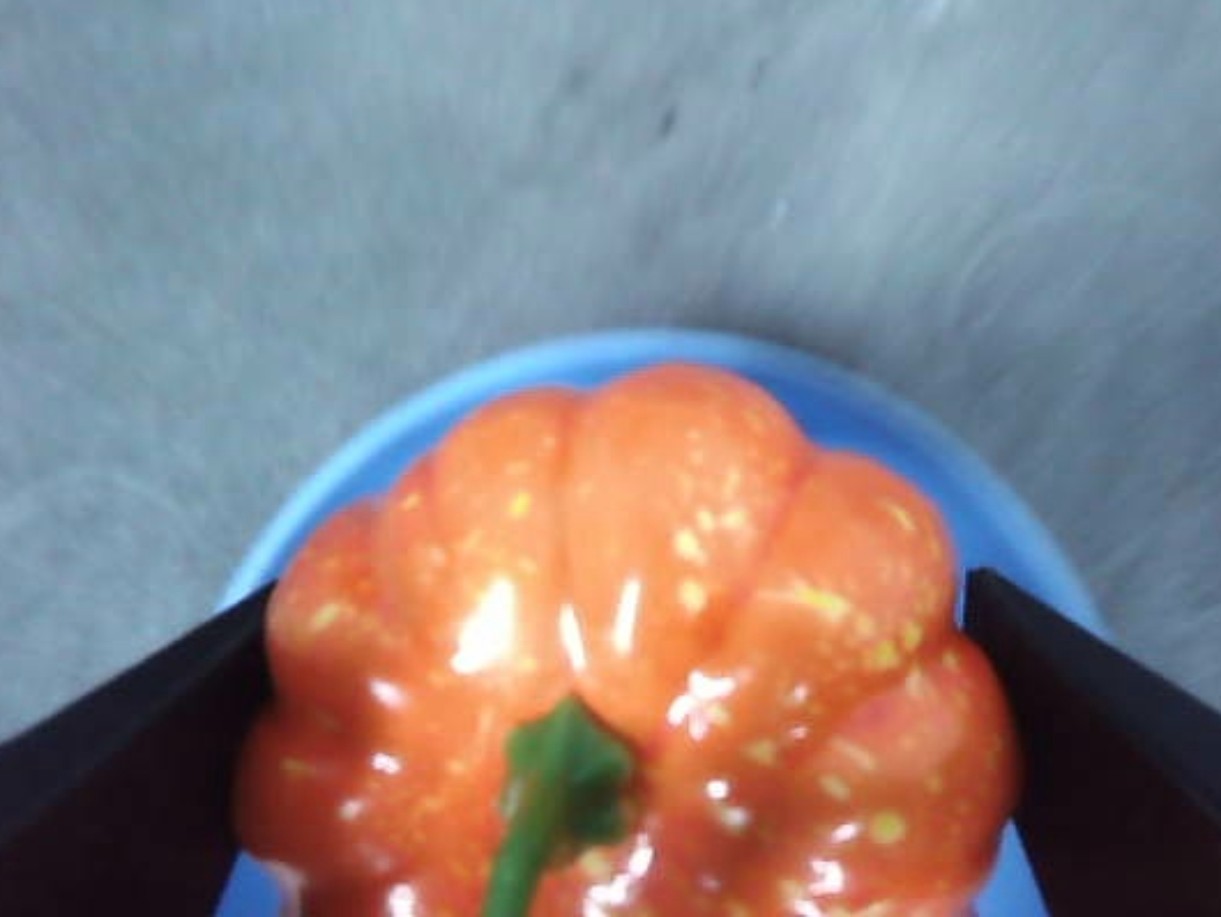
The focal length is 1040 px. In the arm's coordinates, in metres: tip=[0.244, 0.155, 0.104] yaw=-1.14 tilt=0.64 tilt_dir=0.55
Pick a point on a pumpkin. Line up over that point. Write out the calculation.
Pumpkin: at (634, 597)
Going straight down, the gripper lands at: (637, 610)
Gap right in the picture ~ 0.002 m
Gap up in the picture ~ 0.000 m
Picture right, in the arm's axes = (cos(yaw), sin(yaw)) = (cos(-1.14), sin(-1.14)) = (0.418, -0.909)
Picture up, in the arm's axes = (-sin(yaw), cos(yaw)) = (0.909, 0.418)
Move = gap right * picture right + gap up * picture up = 0.002 * (0.418, -0.909) + 0.000 * (0.909, 0.418) = (0.001, -0.002) m
Goal = tip + move = (0.244, 0.155) + (0.001, -0.002) = (0.245, 0.153) m
Length of the move = sqrt(0.001**2 + (-0.002)**2) = 0.002 m
Already lined up (within 0.02 m)? 0.002 < 0.02, so yes
